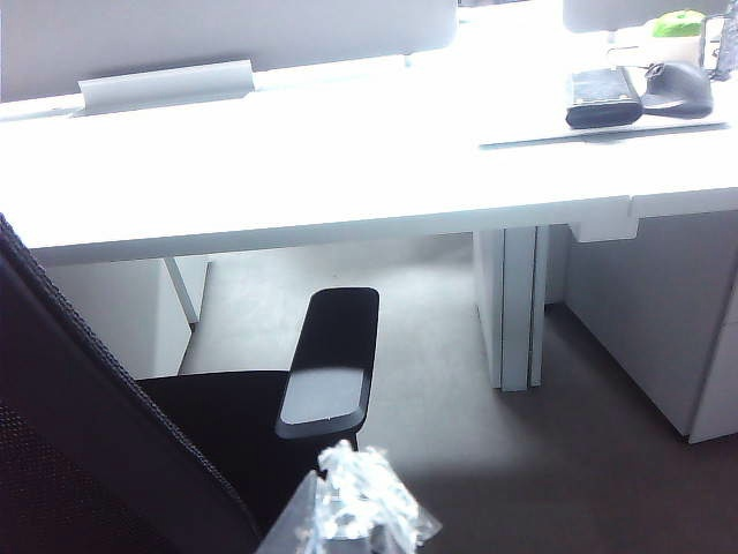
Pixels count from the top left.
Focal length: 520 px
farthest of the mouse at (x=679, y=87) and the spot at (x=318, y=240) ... The mouse at (x=679, y=87).
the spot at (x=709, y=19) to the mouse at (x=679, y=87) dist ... 0.29 m.
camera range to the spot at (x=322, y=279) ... 1.86 m.
